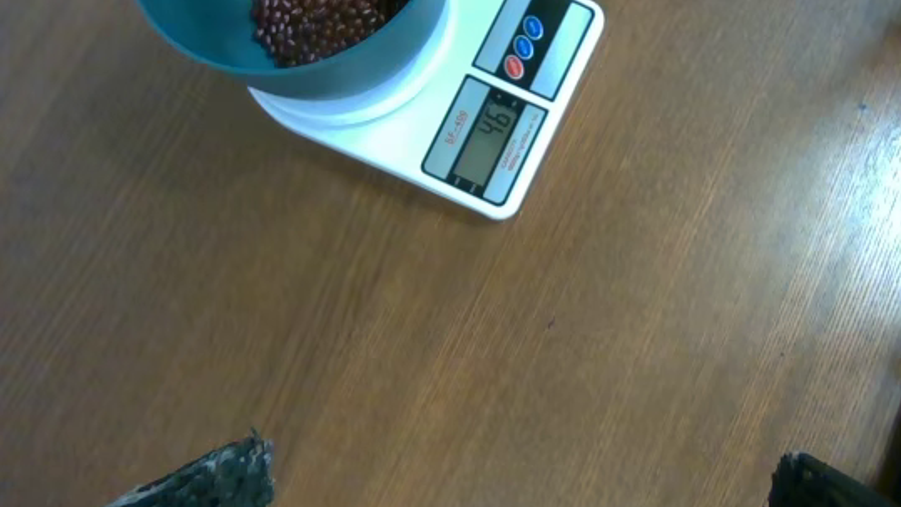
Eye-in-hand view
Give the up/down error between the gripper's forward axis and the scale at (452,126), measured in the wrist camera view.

14 mm up

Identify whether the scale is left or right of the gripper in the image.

left

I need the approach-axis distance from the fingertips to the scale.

269 mm

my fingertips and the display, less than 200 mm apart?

no

